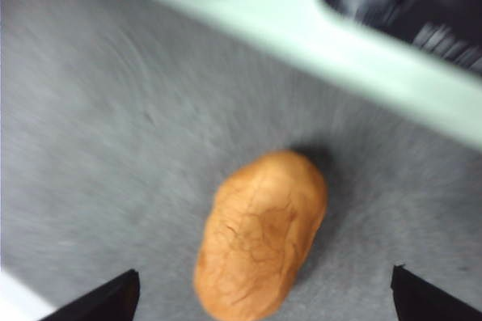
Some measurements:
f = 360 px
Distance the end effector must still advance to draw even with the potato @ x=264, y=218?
around 0.046 metres
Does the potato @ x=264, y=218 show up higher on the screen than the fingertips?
yes
